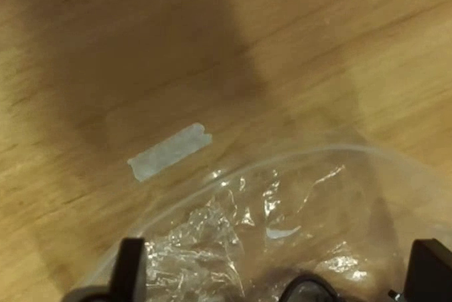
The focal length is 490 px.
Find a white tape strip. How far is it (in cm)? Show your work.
Position in the image: (190, 140)
Opposite edges: (133, 172), (204, 131)
Size in the image = √((204 − 133)² + (172 − 131)²) = 82 px
True size ≈ 4.1 cm
Depth = focal length × true size / size in the image = 490 × 4.1 / 82 = 24.5 cm
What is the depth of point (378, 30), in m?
0.24
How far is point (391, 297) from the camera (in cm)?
29.1
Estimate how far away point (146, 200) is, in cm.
24.9
